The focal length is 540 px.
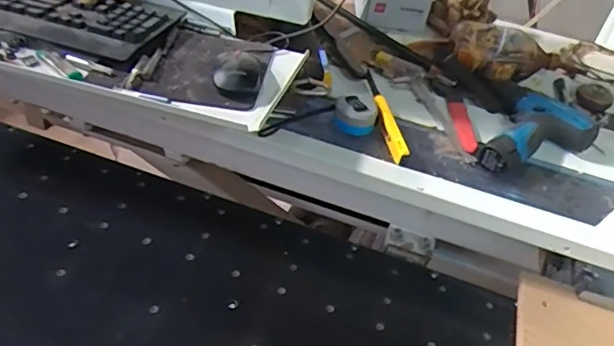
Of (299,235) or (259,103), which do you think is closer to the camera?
(259,103)

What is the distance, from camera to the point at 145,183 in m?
0.899

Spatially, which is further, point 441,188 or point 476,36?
point 476,36

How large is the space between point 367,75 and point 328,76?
77 millimetres

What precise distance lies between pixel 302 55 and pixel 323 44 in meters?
0.199

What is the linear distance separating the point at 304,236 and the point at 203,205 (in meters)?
0.169

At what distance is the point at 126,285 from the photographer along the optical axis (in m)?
0.742

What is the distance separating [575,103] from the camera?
3.113 ft

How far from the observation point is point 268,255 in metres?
0.791

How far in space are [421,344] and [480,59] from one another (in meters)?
0.496

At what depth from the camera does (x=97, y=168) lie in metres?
0.935

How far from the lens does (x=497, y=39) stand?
0.947 m

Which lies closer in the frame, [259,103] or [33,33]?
[259,103]

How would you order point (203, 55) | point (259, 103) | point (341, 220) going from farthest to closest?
point (341, 220) > point (203, 55) > point (259, 103)

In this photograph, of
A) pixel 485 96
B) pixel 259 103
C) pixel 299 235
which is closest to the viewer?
pixel 259 103

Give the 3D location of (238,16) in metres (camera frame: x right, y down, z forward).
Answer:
(-0.109, -0.249, 0.861)

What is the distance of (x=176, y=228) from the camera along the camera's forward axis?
2.682ft

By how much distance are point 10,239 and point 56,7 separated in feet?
1.178

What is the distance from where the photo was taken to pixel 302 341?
2.265 ft

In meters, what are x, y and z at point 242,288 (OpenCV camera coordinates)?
(-0.090, 0.161, 0.747)

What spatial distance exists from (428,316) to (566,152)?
1.092 feet

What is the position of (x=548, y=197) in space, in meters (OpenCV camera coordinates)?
(0.341, 0.035, 0.759)

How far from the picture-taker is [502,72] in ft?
3.063
